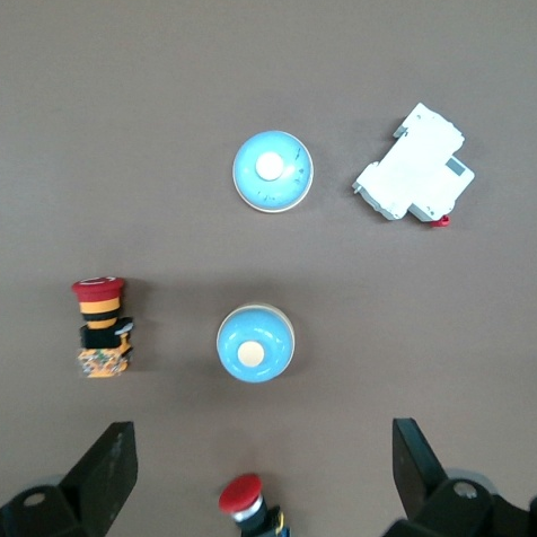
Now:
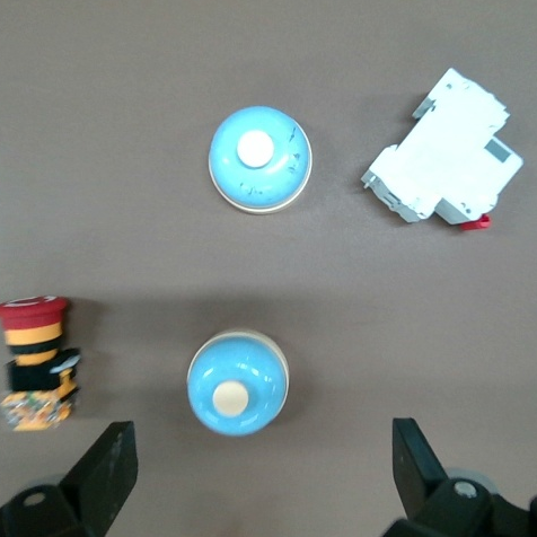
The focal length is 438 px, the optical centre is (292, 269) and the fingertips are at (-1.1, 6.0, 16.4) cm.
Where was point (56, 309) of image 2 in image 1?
[117, 287]
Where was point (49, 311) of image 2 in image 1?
[111, 289]
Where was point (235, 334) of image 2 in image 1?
[253, 306]
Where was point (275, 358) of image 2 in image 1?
[284, 325]
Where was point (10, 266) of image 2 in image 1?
[79, 253]
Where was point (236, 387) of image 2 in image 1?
[255, 346]
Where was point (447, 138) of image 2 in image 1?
[416, 157]
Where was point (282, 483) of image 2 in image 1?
[290, 420]
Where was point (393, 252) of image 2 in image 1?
[376, 243]
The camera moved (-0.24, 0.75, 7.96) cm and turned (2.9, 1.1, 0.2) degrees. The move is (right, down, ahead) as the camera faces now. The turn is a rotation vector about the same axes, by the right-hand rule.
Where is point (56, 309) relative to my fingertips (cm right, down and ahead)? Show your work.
Match in image 1: (117, 287)
Lens distortion: small
With the camera's turn undone = (117, 287) rotated by (-2.9, -1.1, -0.2) degrees = (107, 310)
Disparity in x = 107 - 56 = 51 px
Pixels from centre = 107 - 292 = -185 px
Depth = (focal length * move right - pixels from centre * move ahead) / disparity = (438 * (-0.24) - (-185) * 7.96) / 51 = (-105.12 - (-1472.6)) / 51 = 1367.48 / 51 = 26.8 cm
Right of the camera = (x - centre x) * depth / focal length = (56 - 292) * 26.8 / 438 = -14.4 cm
Down from the camera = (y - centre y) * depth / focal length = (309 - 269) * 26.8 / 438 = 2.4 cm
From the fingertips = (right, down, depth) - fingertips = (-14.4, 2.4, 26.8) - (-1.1, 6.0, 16.4) = (-13.3, -3.6, 10.4) cm
Would closing now pinch that exact spot? no
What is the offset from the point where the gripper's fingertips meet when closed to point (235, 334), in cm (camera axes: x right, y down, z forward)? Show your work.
Match in image 1: (253, 306)
Lens distortion: small
With the camera's turn undone = (253, 306) rotated by (-2.9, -1.1, -0.2) degrees = (244, 329)
Disparity in x = 244 - 235 = 9 px, too small to triangulate
Depth ≈ 27.2 cm
Right of the camera = (x - centre x) * depth / focal length = (235 - 292) * 27.2 / 438 = -3.5 cm
Down from the camera = (y - centre y) * depth / focal length = (334 - 269) * 27.2 / 438 = 4.0 cm
From the fingertips = (right, down, depth) - fingertips = (-3.5, 4.0, 27.2) - (-1.1, 6.0, 16.4) = (-2.4, -2.0, 10.8) cm
Would closing now pinch that exact spot? no
